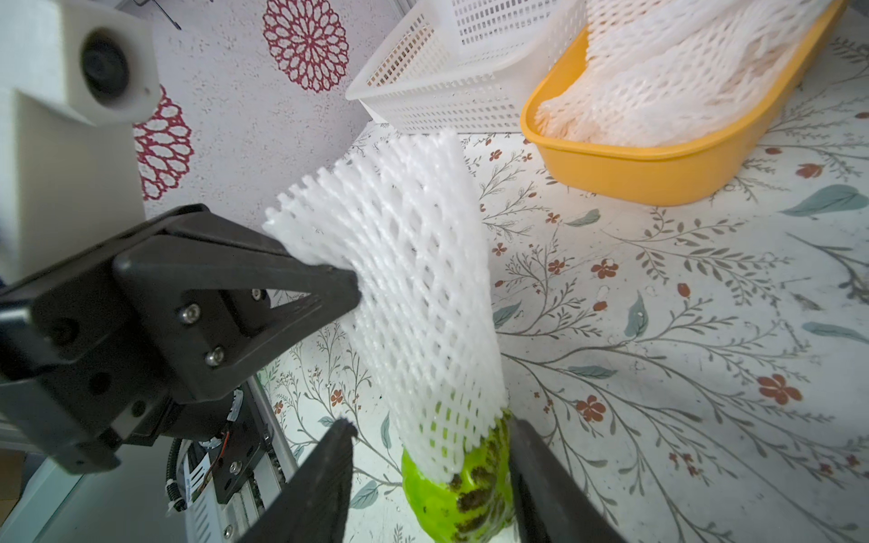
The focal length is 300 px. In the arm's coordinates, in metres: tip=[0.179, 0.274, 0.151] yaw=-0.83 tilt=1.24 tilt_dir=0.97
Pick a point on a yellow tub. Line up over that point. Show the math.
Yellow tub: pixel (656, 176)
Going straight down, the gripper lands at: (558, 491)
Gap right in the picture ≈ 0.118 m
Gap up in the picture ≈ 0.154 m
Picture right, in the arm's axes = (cos(yaw), sin(yaw)) = (cos(-0.83), sin(-0.83)) = (0.675, -0.738)
Picture up, in the arm's axes = (-sin(yaw), cos(yaw)) = (0.738, 0.675)
Move = gap right × picture right + gap up × picture up = 0.118 × (0.675, -0.738) + 0.154 × (0.738, 0.675) = (0.193, 0.017) m
Goal = tip + move = (0.179, 0.274) + (0.193, 0.017) = (0.372, 0.291) m
Distance to move = √(0.193² + 0.017²) = 0.194 m
Lined up before moving (within 0.02 m)? 0.194 ≥ 0.02, so no
